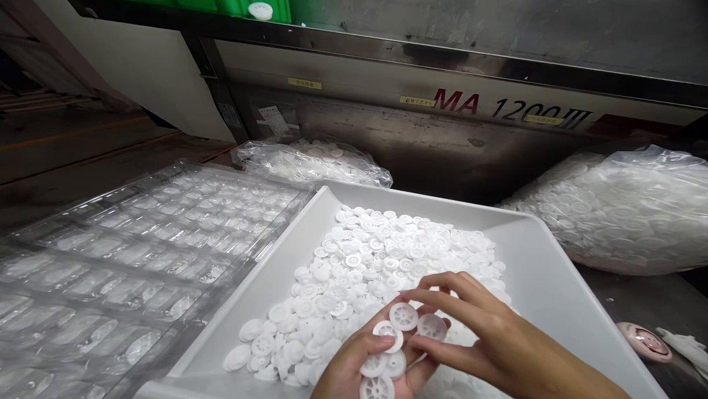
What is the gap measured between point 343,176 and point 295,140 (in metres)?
0.223

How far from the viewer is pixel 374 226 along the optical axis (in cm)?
41.2

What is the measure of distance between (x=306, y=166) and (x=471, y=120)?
0.397 m

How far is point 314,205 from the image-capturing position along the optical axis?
394 mm

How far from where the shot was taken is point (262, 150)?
16.81 inches

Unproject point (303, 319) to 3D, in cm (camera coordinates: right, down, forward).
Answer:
(-6.9, 22.2, 26.8)

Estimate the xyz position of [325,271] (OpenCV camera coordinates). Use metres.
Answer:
(-0.046, 0.161, 0.322)

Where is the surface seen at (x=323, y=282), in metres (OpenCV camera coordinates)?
(-0.048, 0.179, 0.309)

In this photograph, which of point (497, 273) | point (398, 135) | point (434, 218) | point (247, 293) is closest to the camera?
point (247, 293)

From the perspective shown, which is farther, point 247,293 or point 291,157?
point 291,157

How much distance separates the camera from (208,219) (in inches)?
14.05

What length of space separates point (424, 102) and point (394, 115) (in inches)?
2.73

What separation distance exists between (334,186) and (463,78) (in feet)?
1.310

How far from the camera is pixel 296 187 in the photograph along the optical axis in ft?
1.430

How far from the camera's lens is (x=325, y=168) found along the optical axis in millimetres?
411

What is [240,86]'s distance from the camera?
455 mm

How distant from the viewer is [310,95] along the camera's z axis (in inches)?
17.06

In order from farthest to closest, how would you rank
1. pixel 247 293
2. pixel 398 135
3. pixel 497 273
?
1. pixel 398 135
2. pixel 497 273
3. pixel 247 293

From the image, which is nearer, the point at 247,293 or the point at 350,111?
the point at 247,293

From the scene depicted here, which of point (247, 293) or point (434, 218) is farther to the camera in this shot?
point (434, 218)

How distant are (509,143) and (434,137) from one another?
186 mm

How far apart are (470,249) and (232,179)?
0.544 m

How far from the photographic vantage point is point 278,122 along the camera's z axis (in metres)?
0.501
